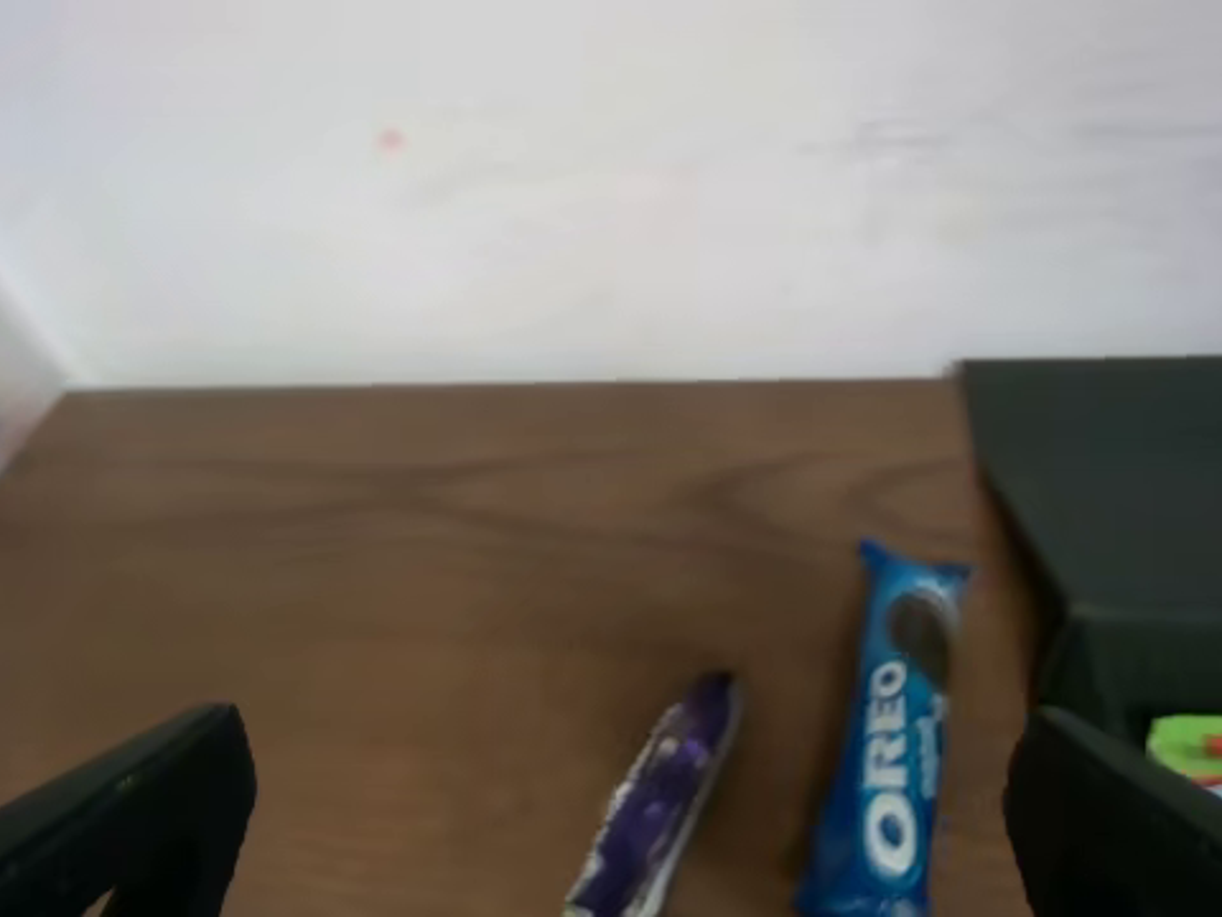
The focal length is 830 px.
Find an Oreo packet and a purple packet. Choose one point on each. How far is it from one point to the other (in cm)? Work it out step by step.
Oreo packet: pixel (892, 739), depth ≈ 34.4 cm
Purple packet: pixel (655, 803), depth ≈ 35.5 cm
Gap across the image ≈ 10.3 cm
Depth gap = 35.5 - 34.4 = 1.1 cm
Distance = sqrt(gap across the image^2 + depth gap^2) = sqrt(10.3^2 + 1.1^2) = 10.4 cm
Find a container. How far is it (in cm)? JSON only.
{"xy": [1179, 510], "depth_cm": 39.9}
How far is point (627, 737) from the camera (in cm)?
40.1
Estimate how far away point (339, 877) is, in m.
0.375
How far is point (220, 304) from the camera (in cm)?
61.4
